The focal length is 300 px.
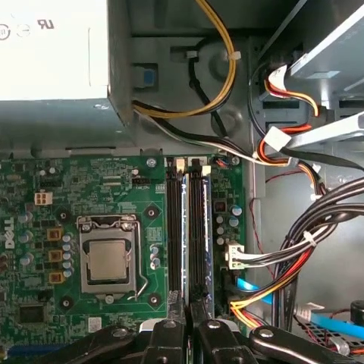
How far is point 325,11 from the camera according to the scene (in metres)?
0.167

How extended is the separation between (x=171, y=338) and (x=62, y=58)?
0.109 meters

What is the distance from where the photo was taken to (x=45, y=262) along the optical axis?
0.251 m

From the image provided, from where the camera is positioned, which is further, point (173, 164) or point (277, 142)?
point (173, 164)

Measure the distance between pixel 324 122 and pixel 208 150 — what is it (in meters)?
0.102

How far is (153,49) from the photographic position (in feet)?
0.896

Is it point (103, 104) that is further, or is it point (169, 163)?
point (169, 163)

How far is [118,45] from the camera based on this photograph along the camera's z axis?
150mm

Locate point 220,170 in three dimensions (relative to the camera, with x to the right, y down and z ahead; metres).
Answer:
(0.033, -0.010, 0.266)

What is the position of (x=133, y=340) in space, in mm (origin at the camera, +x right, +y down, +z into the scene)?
(-17, 55, 102)

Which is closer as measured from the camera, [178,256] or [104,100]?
[104,100]

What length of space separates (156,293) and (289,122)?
0.192 m

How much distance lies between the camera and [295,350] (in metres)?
0.095

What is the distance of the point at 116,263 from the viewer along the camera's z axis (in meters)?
0.250

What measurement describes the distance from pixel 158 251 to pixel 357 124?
0.179 metres

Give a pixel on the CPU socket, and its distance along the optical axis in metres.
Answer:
[108,262], 0.249 metres

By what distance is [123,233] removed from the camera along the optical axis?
0.254 metres

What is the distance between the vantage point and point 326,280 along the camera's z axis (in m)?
0.295
